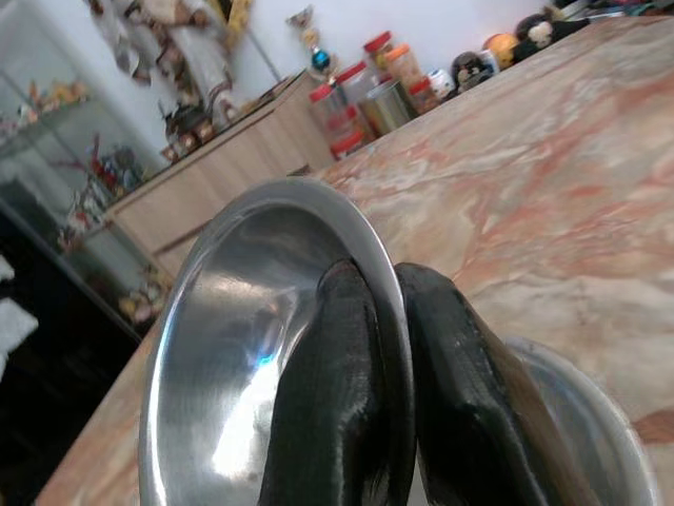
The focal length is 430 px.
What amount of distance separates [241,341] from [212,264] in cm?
3.2

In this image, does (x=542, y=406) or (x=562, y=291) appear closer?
(x=542, y=406)

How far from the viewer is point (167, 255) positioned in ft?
4.056

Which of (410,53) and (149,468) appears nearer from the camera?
(149,468)

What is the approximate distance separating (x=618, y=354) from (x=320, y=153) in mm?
1011

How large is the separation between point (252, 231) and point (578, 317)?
227mm

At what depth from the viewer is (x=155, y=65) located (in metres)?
1.285

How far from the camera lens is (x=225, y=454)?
0.501 ft

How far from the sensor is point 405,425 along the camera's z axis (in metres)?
0.070

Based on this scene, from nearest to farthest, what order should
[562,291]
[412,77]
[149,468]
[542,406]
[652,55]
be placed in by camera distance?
[542,406], [149,468], [562,291], [652,55], [412,77]

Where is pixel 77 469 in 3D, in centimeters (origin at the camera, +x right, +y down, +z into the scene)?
(-28.2, 23.7, 46.0)

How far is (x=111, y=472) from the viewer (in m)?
0.418

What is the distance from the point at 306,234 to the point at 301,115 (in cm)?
107.5

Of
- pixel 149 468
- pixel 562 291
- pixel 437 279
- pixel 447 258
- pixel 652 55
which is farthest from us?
pixel 652 55

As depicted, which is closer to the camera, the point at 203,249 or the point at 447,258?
the point at 203,249

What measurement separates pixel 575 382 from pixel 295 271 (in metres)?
0.136

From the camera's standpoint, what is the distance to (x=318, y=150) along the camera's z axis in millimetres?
1163

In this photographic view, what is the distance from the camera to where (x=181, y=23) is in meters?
1.242

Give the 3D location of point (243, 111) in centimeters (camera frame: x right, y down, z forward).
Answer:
(-28.4, -41.8, 127.9)

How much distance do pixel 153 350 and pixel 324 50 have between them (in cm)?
150.4

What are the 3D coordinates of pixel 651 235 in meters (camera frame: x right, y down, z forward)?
(0.218, -0.010, 0.296)

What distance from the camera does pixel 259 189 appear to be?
0.137 m

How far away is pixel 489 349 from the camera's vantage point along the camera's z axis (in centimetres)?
6.4
